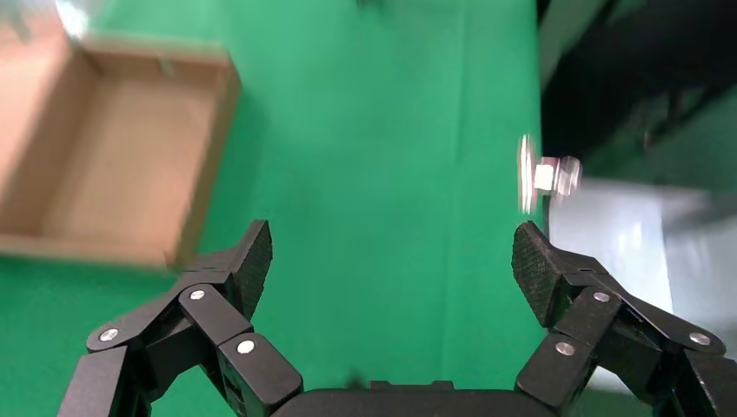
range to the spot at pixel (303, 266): 39.6 cm
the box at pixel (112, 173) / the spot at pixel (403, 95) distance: 34.5 cm
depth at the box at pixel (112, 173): 41.7 cm
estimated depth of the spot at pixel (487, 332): 38.0 cm
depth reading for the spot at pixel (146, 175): 41.8 cm
